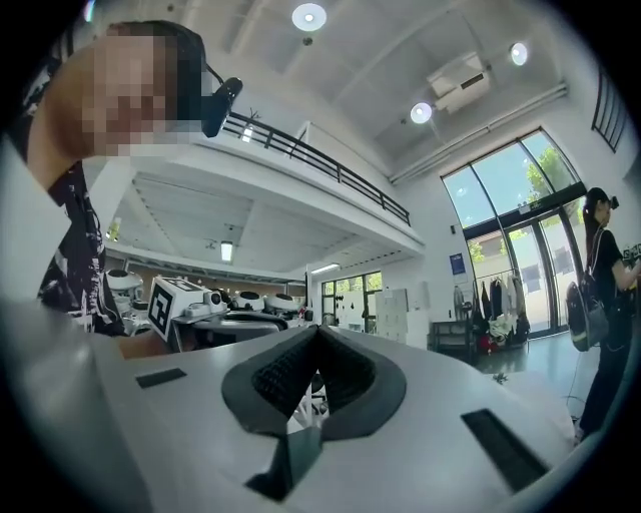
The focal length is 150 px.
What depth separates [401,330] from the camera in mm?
3303

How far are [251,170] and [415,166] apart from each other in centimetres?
453.2

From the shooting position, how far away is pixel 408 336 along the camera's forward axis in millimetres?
3043

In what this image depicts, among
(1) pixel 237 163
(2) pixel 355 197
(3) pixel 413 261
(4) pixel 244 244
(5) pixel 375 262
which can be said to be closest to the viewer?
(1) pixel 237 163

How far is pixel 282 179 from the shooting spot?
157.1 cm

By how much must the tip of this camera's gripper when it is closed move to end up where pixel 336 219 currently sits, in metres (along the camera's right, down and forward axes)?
(0.214, -0.515, 1.906)

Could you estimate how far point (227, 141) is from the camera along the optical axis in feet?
3.96

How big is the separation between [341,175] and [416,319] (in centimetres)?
349.4

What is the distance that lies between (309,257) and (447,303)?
3742mm

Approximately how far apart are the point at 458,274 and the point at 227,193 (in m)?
4.78

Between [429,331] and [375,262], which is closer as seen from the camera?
[429,331]

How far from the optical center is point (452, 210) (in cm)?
312.5

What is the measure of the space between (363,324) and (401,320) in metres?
2.11

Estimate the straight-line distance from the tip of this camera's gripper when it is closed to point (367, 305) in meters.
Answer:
5.75

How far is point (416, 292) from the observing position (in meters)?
3.32

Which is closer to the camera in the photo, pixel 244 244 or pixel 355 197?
pixel 355 197

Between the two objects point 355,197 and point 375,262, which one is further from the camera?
point 375,262

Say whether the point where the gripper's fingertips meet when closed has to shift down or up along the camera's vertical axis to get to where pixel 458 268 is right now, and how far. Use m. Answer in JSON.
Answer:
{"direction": "down", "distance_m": 0.277}

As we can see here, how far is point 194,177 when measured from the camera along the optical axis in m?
1.18

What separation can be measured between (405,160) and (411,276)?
12.418 feet

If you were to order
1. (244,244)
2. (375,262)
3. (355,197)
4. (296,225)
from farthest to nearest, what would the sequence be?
(375,262)
(244,244)
(296,225)
(355,197)

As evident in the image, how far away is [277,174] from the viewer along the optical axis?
1.55m

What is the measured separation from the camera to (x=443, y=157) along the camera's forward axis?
121.75 inches

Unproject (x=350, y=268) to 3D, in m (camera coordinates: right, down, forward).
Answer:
(1.150, 0.552, 5.843)

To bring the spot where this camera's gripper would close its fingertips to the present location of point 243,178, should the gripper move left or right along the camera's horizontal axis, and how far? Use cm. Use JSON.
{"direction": "left", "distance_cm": 76.5}

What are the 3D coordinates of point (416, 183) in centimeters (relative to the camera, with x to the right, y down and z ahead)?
(299.6, -220.3, 404.1)

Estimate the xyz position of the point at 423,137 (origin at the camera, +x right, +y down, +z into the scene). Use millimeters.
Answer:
(3248, -3688, 3535)
